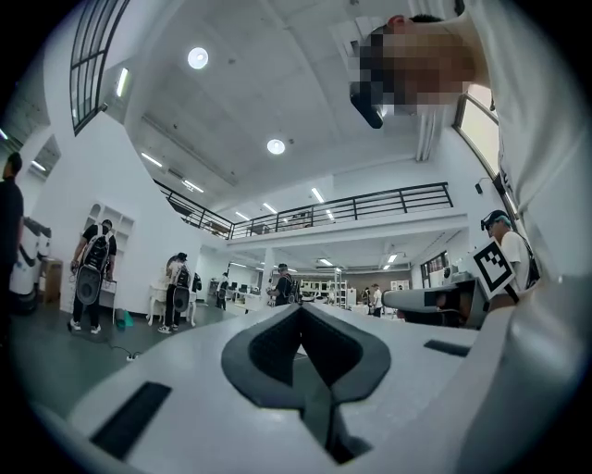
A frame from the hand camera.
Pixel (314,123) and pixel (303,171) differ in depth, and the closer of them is pixel (314,123).
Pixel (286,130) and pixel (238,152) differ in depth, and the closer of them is pixel (286,130).
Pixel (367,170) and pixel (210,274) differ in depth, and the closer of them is pixel (367,170).
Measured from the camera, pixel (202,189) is twenty-two feet away.
